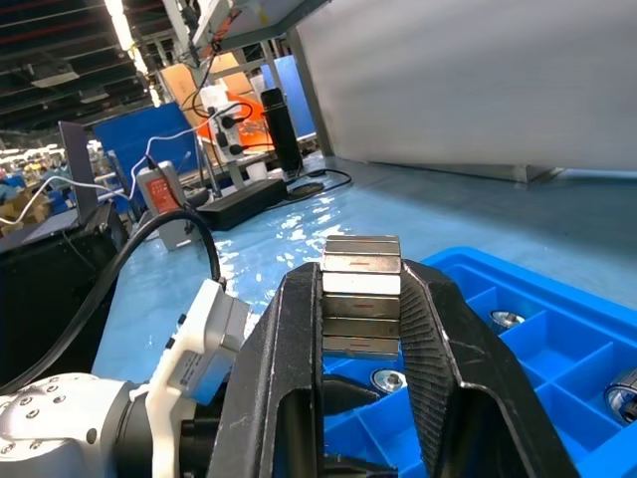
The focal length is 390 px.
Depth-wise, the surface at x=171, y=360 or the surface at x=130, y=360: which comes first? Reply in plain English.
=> In the depth comparison of the surface at x=171, y=360 and the surface at x=130, y=360, the closer one is the surface at x=171, y=360.
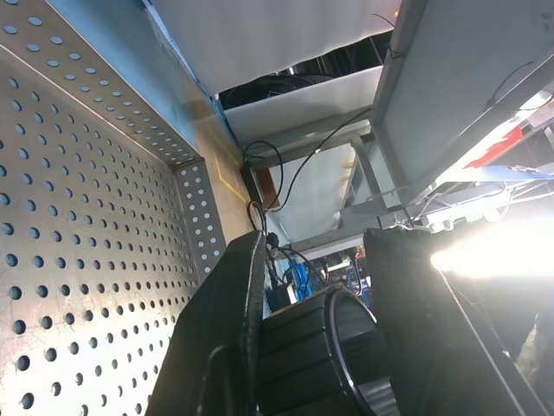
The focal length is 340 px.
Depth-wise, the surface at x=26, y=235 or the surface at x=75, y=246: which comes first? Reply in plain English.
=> In the depth comparison of the surface at x=26, y=235 and the surface at x=75, y=246, the closer one is the surface at x=26, y=235.
